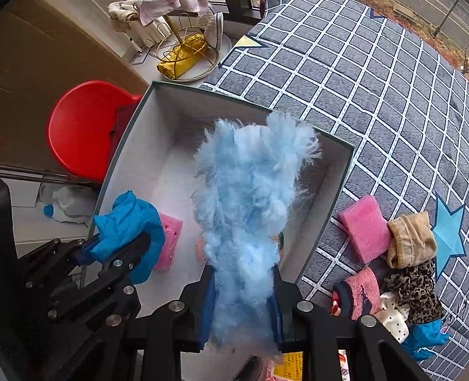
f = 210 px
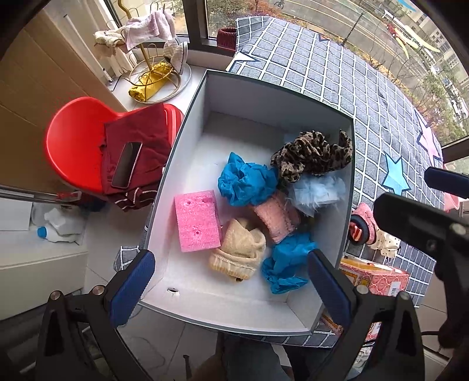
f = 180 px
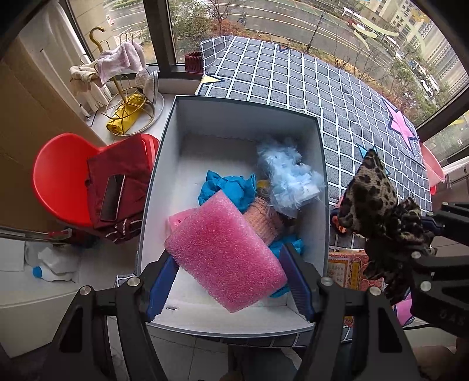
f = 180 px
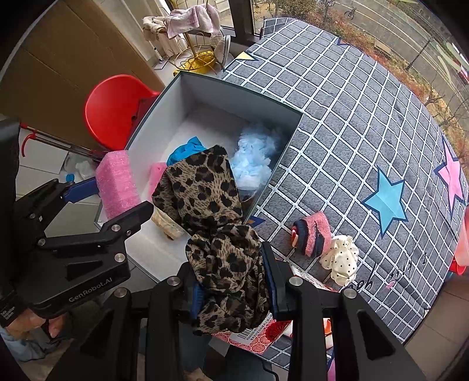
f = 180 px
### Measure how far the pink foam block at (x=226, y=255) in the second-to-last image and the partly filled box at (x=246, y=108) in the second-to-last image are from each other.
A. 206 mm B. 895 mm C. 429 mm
A. 206 mm

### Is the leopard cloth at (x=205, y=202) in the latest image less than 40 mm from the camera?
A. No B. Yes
A. No

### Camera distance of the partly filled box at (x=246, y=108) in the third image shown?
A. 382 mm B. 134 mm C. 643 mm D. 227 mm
D. 227 mm

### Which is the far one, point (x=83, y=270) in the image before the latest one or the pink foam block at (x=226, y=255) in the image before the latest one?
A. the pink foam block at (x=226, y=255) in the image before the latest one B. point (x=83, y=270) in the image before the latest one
B. point (x=83, y=270) in the image before the latest one

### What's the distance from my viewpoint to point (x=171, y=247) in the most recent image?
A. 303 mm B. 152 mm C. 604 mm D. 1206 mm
A. 303 mm

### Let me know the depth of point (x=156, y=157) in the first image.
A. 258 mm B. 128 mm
A. 258 mm

